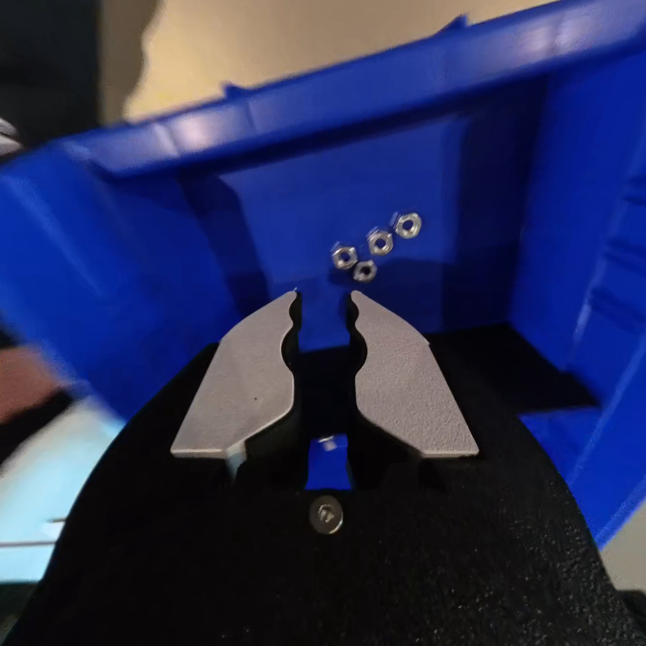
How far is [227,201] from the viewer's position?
6.23 inches

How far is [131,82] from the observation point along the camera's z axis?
0.433 ft

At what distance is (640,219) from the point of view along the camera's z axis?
0.102m

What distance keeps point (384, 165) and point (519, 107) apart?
65 mm

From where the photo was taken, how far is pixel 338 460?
0.281 meters

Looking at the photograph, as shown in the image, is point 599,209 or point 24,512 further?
point 24,512

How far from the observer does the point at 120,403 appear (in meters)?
0.114

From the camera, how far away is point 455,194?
0.502ft

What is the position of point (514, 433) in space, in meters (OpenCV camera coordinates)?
(0.044, 0.025, 0.065)

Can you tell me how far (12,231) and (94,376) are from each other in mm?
51

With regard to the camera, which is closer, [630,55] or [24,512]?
[630,55]

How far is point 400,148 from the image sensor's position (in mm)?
142

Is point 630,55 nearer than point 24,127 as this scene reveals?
Yes

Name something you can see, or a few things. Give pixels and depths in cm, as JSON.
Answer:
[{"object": "blue bin", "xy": [353, 101], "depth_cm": 9.3}]

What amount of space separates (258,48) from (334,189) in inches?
2.62

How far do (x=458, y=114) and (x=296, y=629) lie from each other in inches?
7.18

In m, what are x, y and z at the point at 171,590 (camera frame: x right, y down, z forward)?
(-0.022, 0.038, 0.041)

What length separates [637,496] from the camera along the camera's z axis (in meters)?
0.133
